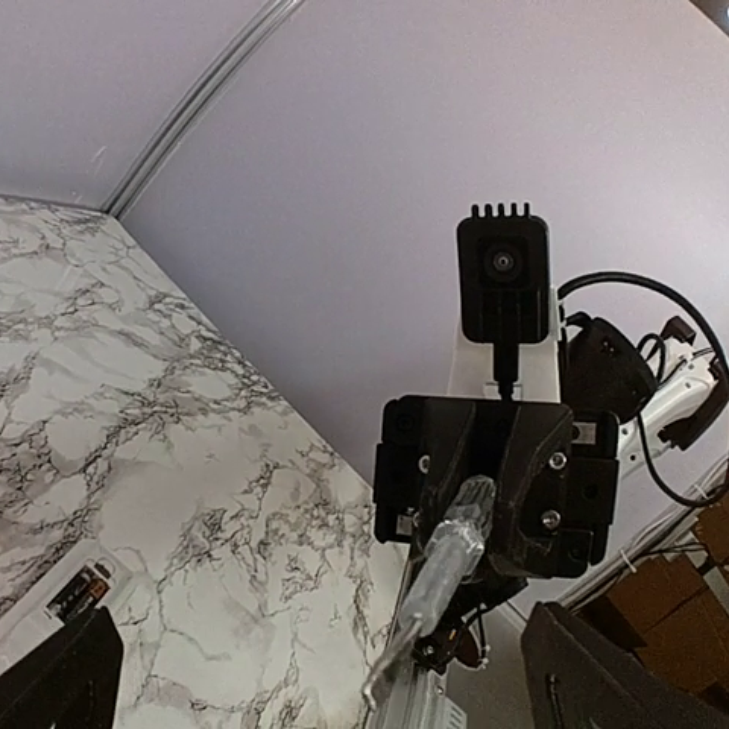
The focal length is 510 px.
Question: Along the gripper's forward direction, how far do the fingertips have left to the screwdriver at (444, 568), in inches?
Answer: 0.4

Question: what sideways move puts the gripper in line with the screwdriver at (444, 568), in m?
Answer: 0.025 right

